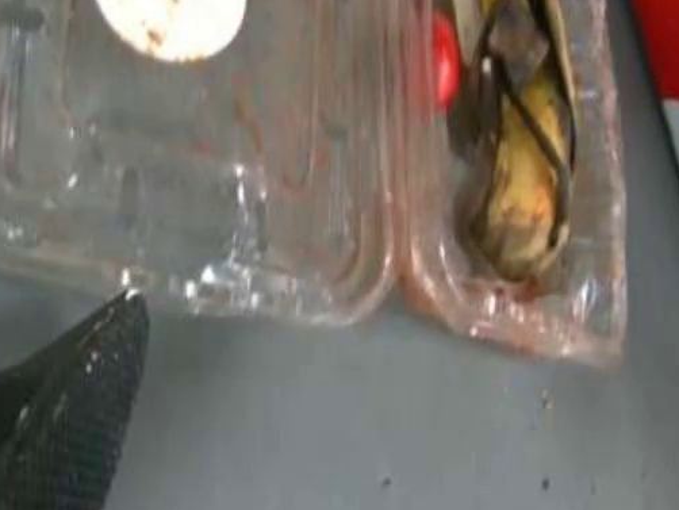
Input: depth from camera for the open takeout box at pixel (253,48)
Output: The depth is 16.2 cm.
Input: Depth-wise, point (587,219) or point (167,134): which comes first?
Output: Point (167,134) is the nearer one.
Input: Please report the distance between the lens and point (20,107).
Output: About 12.7 cm from the camera.
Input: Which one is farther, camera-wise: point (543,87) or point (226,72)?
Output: My answer is point (543,87).
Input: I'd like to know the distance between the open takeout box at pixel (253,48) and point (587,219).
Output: Roughly 12.3 cm.
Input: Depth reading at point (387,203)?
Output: It's about 17.5 cm away.
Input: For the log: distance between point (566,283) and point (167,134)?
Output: Estimated: 13.1 cm.
